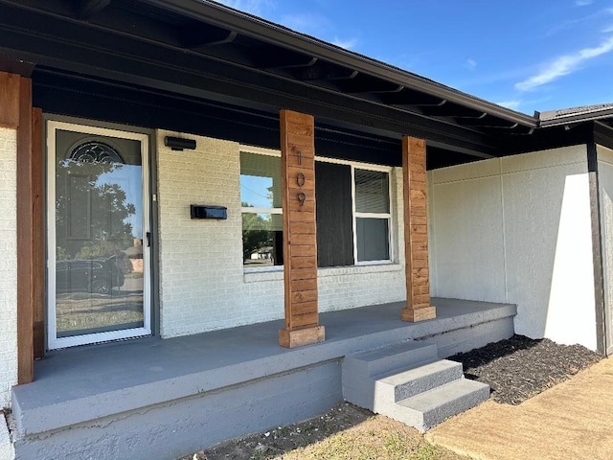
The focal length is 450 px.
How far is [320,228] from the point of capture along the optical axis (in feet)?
20.1

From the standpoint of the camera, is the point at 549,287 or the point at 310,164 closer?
the point at 310,164

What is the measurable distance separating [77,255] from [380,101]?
336 cm

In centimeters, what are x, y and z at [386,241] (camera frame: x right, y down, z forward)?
(128, 19, 712)

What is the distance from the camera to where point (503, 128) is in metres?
5.79

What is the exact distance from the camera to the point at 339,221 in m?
6.39

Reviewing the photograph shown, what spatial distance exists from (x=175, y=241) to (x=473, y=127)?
3988 millimetres

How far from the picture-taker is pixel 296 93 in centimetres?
402

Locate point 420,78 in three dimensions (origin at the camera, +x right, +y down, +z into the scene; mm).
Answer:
(1051, -1405, 4121)

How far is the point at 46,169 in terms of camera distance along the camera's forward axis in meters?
3.97

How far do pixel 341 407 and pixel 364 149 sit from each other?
12.7ft

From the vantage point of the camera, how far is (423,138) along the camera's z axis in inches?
208

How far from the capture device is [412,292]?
5031 millimetres

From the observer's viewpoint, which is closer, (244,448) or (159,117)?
(244,448)

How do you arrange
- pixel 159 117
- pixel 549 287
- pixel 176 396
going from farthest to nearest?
pixel 549 287
pixel 159 117
pixel 176 396

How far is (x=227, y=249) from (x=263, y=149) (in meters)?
1.38

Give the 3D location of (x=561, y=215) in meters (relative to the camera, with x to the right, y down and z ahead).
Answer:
(3.33, -0.19, 5.81)

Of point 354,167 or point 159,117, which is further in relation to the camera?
point 354,167

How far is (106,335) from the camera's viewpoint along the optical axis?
4266 mm

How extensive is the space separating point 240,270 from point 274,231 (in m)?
0.76

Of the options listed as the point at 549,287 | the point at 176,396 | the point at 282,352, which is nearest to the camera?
the point at 176,396

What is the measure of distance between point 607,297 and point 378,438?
4056 millimetres

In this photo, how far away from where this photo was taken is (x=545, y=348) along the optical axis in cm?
571
